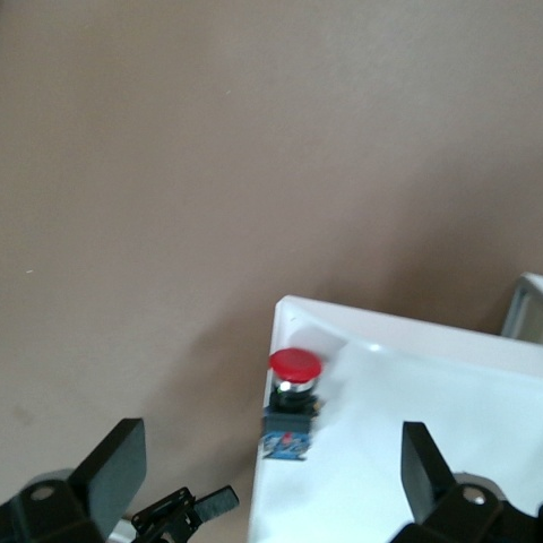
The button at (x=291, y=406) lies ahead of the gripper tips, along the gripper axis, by 0.148 m.
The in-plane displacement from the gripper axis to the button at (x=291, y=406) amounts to 0.002 m to the right and 0.054 m down.
